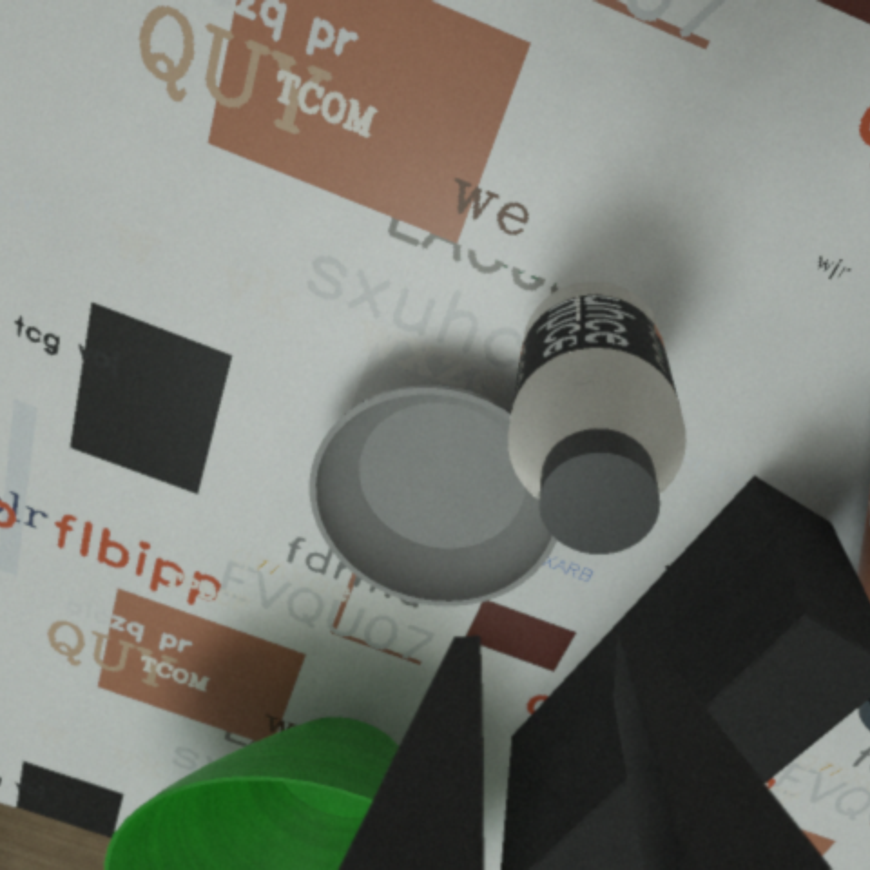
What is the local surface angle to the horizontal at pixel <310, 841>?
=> 53°.
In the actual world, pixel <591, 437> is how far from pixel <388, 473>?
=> 13.5 cm.
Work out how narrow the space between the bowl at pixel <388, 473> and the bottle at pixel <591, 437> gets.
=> 0.4 cm.
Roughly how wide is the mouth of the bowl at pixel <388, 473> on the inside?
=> 9.0 cm.
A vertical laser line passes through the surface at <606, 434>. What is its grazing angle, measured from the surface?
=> 0°.
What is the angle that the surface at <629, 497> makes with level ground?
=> 0°.
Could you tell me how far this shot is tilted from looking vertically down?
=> 29°.
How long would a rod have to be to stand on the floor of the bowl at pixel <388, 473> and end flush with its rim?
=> 1.9 cm.
